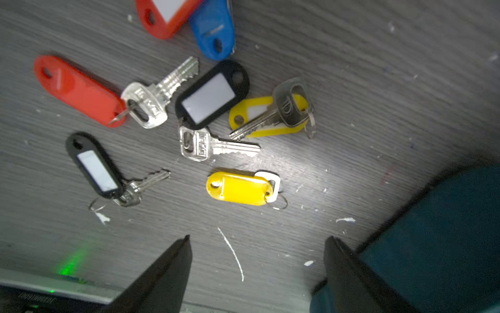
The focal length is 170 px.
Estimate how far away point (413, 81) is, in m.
0.100
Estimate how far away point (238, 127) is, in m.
0.108
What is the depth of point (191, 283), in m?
0.189
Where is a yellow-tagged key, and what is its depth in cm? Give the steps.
Location: (243, 189)
Edges: (206, 188), (278, 188)
Apparent span = 278 − 206 = 72 px
Actual span ≈ 5.4 cm
Depth = focal length × actual span / apparent span = 170 × 5.4 / 72 = 12.8 cm
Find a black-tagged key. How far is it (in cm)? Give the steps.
Location: (221, 88)
Edges: (183, 119), (244, 69)
Apparent span = √((244 − 183)² + (119 − 69)²) = 79 px
Actual span ≈ 4.5 cm
Depth = focal length × actual span / apparent span = 170 × 4.5 / 79 = 9.7 cm
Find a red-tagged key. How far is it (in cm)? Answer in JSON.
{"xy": [63, 80], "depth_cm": 9.5}
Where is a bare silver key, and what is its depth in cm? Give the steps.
Location: (200, 145)
Edges: (180, 142), (259, 150)
Apparent span = √((259 − 180)² + (150 − 142)²) = 79 px
Actual span ≈ 5.3 cm
Depth = focal length × actual span / apparent span = 170 × 5.3 / 79 = 11.4 cm
